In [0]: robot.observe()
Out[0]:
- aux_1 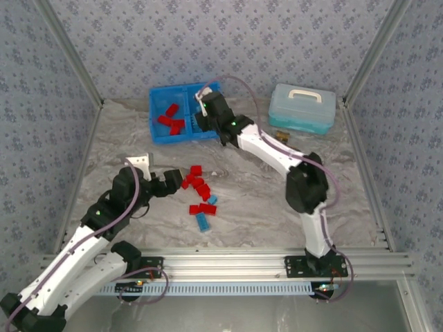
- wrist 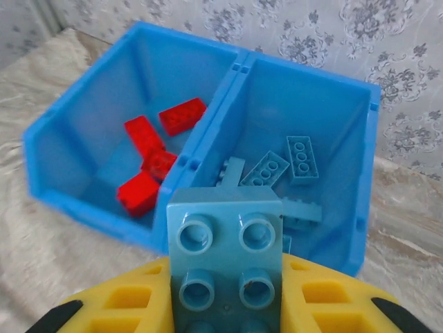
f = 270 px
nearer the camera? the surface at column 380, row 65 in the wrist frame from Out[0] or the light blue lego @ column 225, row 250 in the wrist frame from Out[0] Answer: the light blue lego @ column 225, row 250 in the wrist frame from Out[0]
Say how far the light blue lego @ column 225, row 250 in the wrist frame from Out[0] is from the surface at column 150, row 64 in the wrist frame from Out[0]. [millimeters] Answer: 355 mm
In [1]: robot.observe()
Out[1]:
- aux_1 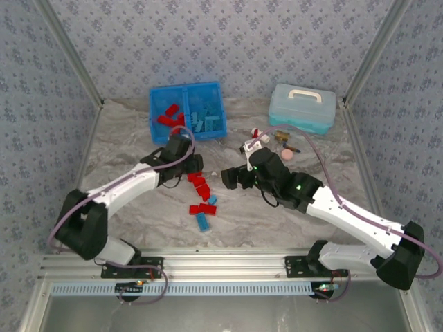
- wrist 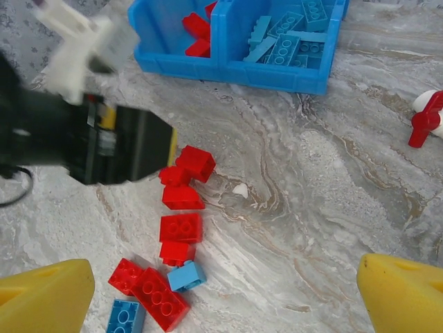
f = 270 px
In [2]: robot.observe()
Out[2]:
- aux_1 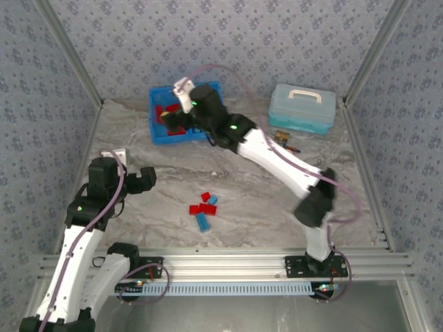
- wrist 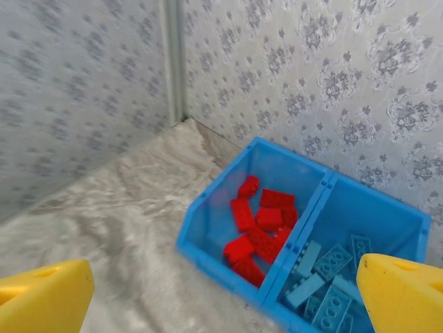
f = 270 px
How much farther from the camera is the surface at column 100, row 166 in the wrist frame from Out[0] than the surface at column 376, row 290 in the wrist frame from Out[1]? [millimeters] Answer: 264 mm
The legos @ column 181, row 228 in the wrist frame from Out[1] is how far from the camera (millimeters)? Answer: 324 mm
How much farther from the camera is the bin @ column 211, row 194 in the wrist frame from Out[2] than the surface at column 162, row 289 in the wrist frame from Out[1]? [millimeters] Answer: 120 mm
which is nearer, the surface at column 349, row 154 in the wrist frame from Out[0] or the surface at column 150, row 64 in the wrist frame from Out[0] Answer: the surface at column 349, row 154 in the wrist frame from Out[0]
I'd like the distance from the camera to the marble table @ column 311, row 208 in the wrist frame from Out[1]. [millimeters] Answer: 325 mm
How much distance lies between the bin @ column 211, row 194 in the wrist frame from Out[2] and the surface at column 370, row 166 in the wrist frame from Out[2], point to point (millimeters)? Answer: 280 mm
